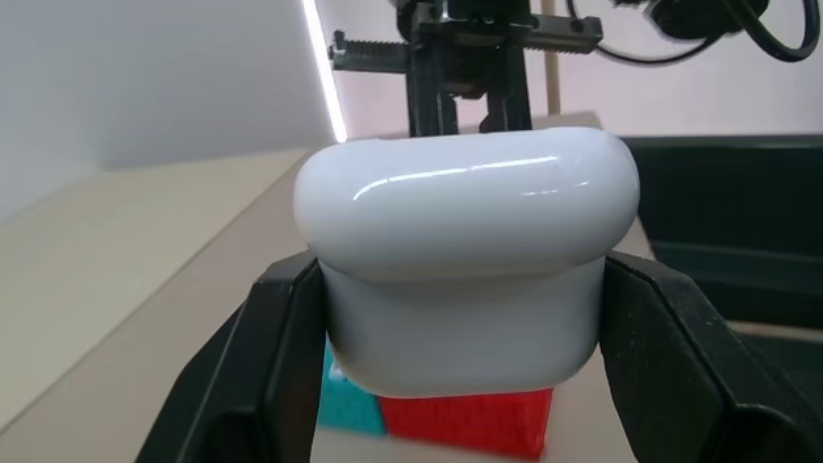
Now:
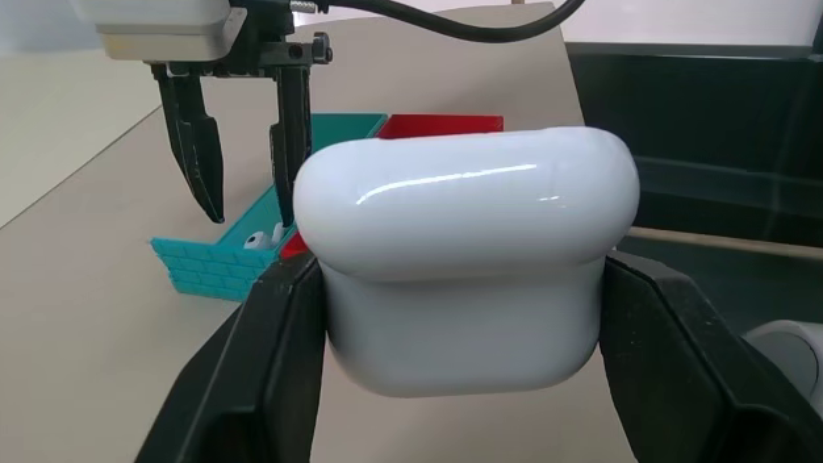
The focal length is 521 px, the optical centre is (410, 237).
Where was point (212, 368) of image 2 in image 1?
on the gripper
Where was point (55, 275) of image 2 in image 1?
[133, 421]
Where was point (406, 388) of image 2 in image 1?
moved
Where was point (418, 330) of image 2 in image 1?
moved
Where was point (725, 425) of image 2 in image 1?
on the gripper
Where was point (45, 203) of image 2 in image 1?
[119, 342]
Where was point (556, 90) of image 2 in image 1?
hidden
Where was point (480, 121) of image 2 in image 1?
hidden
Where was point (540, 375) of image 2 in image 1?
on the gripper
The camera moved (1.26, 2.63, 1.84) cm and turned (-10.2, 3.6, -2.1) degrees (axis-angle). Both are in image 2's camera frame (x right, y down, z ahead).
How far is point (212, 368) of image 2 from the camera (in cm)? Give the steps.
Same point in image 1: it moves with the camera, so can't triangulate
Estimated depth ~ 6.5 cm
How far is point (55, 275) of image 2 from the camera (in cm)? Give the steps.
Same point in image 1: (133, 421)
Lens distortion: small
Without the rotation = (133, 421) rotated by (10.2, -3.6, 2.1) degrees = (98, 316)
Shift in x = 98 - 55 = 43 px
Pixels from centre = 98 - 410 = -312 px
Depth = (focal length * move right - pixels from centre * move ahead) / shift = (521 * 1.26 - (-312) * 1.84) / 43 = (656.46 - (-574.08)) / 43 = 1230.54 / 43 = 28.6 cm
